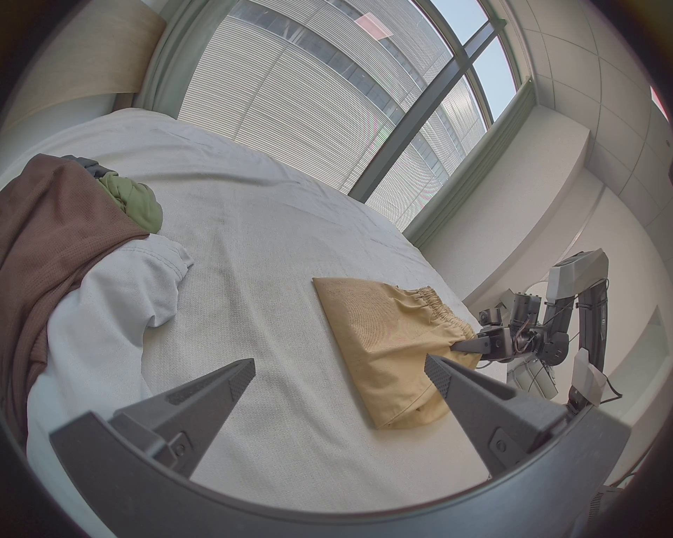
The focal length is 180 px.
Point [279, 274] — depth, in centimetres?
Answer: Approximately 27.3cm.
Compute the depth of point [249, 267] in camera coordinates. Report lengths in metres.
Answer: It's about 0.247m away.
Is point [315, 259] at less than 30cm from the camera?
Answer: No
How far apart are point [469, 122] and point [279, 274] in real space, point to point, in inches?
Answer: Around 85.1in, point to point.
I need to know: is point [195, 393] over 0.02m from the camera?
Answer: Yes
